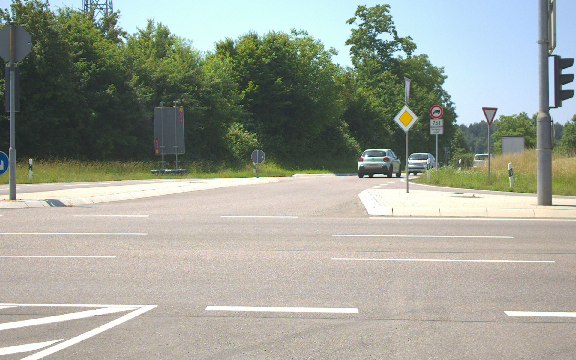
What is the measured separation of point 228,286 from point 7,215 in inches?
433

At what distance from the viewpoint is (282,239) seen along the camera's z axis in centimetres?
1716

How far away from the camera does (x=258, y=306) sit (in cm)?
1034

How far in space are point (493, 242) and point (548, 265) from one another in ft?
9.85

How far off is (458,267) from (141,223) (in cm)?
825

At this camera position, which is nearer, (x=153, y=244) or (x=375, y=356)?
(x=375, y=356)

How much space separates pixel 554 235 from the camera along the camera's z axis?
17.8 metres

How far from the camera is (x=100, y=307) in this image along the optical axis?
10173mm

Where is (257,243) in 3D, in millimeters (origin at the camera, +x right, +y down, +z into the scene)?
(-447, 1065, 16339)

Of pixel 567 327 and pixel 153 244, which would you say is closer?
pixel 567 327

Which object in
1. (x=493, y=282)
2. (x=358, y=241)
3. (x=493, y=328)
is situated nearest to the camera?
(x=493, y=328)

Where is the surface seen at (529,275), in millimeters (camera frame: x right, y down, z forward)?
(3076, 1241, 12989)

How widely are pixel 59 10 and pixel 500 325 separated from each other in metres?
53.8

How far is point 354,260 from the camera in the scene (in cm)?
1428

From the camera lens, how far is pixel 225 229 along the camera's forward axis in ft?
61.6

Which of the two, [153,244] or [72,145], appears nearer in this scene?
[153,244]

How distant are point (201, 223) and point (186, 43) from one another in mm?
53876

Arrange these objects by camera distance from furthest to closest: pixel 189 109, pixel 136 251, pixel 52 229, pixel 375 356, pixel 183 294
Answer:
pixel 189 109 → pixel 52 229 → pixel 136 251 → pixel 183 294 → pixel 375 356

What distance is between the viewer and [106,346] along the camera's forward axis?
8277mm

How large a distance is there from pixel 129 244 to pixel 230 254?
2.04 meters

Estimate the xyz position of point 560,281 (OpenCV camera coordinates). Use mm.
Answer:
(3335, 1270, 12481)

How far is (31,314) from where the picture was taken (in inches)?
384

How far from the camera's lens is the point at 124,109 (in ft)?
206
